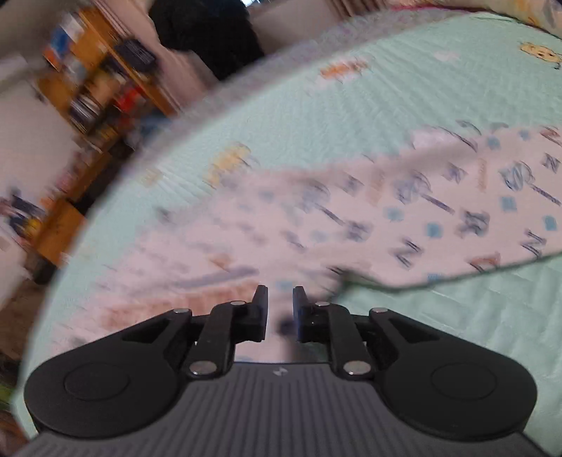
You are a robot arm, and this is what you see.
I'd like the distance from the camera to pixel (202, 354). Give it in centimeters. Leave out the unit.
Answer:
6.0
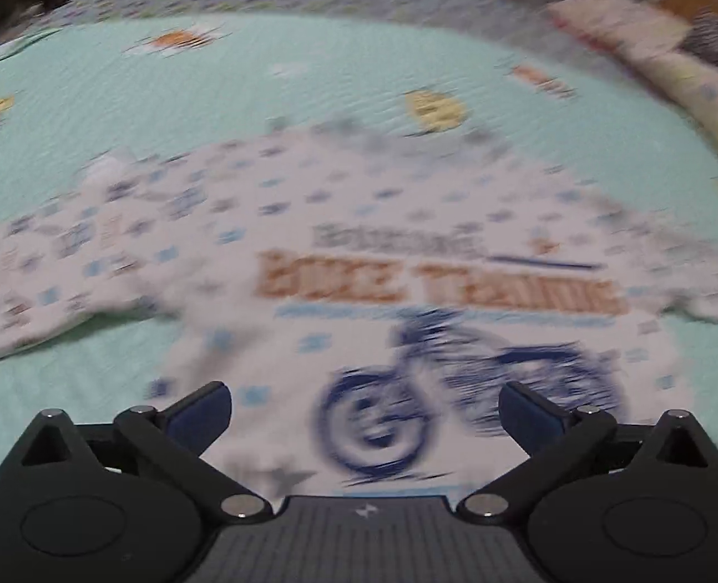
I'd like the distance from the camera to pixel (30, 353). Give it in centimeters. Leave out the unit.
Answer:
18.5
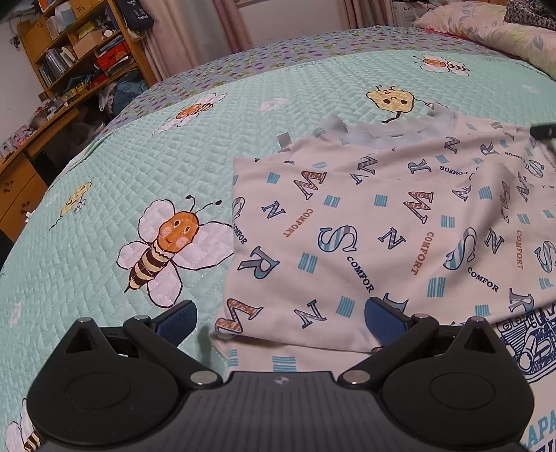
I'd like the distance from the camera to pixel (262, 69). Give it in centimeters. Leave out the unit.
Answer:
62.2
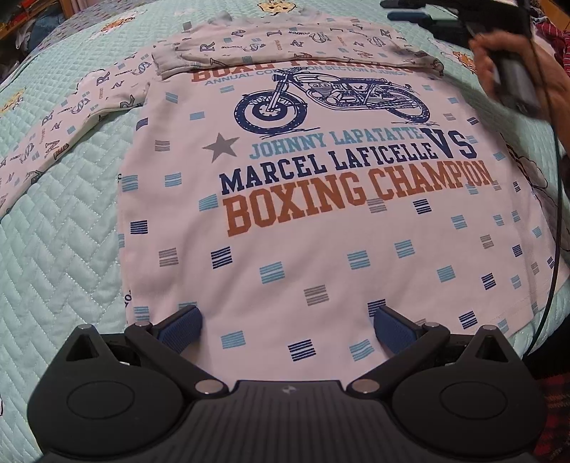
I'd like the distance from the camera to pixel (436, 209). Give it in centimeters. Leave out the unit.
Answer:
16.6
